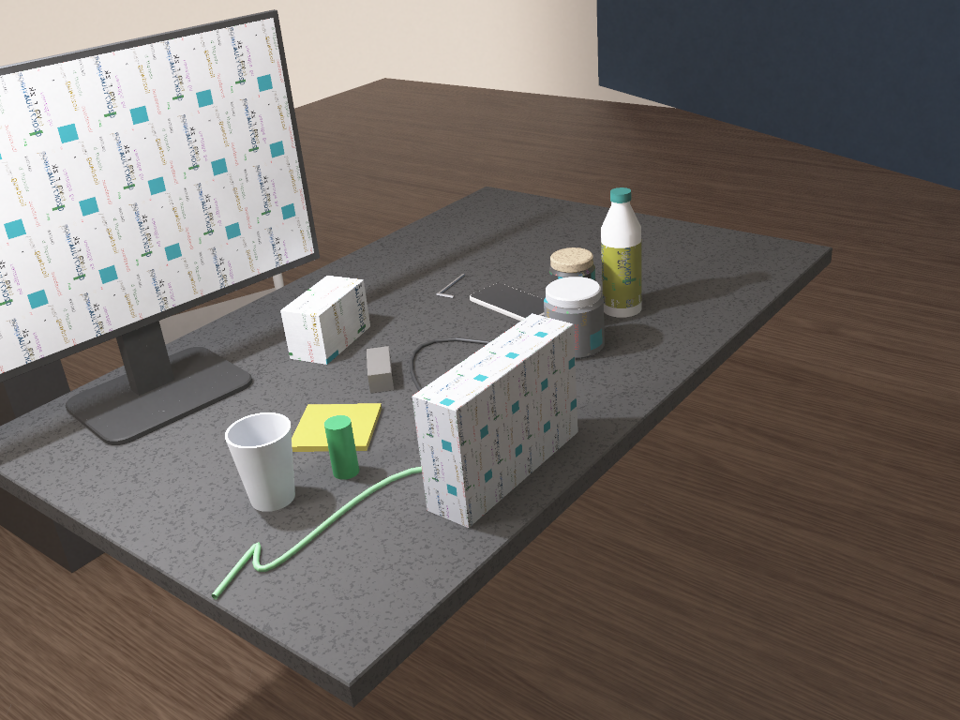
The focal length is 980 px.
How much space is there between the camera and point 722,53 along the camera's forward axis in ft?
18.01

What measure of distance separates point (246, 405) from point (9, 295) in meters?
0.32

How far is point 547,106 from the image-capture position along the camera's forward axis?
626.3cm

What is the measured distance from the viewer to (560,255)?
56.51 inches

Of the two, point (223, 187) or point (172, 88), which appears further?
point (223, 187)

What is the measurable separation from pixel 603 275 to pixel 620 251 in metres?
0.06

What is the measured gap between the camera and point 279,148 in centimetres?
139.4

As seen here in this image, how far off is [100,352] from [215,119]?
2.60 meters

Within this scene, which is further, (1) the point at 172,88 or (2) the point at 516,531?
(1) the point at 172,88

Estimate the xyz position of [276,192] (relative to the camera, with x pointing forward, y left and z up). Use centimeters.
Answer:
(141.1, 29.2, 24.0)

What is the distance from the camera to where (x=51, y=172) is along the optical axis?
118.7 cm

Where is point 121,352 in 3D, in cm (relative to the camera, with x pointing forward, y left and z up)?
(135.4, 49.3, 1.1)

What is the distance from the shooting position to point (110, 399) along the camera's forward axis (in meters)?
1.37

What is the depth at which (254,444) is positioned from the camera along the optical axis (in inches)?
44.95

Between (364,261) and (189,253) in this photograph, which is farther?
(364,261)

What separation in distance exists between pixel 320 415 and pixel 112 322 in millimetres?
302

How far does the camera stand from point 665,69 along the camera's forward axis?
234.97 inches

